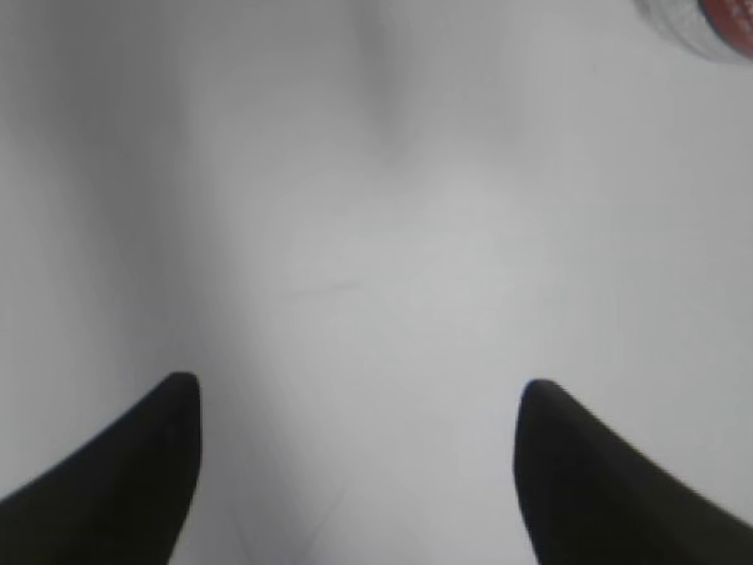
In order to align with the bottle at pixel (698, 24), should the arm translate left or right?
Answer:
right
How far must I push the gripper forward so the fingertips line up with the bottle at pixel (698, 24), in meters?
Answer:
around 0.083 metres
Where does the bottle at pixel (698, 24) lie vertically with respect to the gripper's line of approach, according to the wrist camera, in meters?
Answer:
up: 0.068 metres
